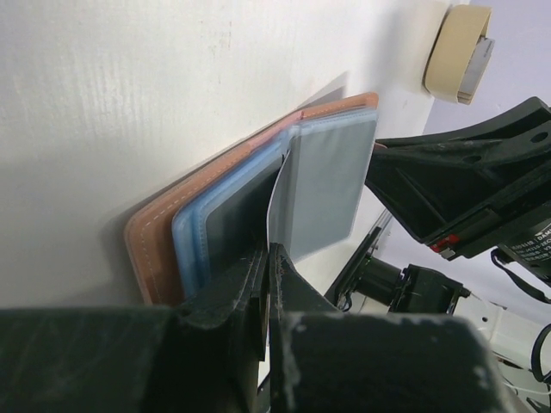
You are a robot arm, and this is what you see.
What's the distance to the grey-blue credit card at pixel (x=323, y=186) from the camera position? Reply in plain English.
Seen from the camera, the grey-blue credit card at pixel (x=323, y=186) lies at a depth of 18.7 cm.
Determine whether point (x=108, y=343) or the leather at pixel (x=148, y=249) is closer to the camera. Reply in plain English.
Between point (x=108, y=343) and the leather at pixel (x=148, y=249), the one closer to the camera is point (x=108, y=343).
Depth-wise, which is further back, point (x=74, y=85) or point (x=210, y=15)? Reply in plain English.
Ranking point (x=74, y=85) and point (x=210, y=15) by depth, the farther comes out as point (x=210, y=15).
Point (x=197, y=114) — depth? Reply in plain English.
From the lens, point (x=197, y=114) is about 10.2 cm away.
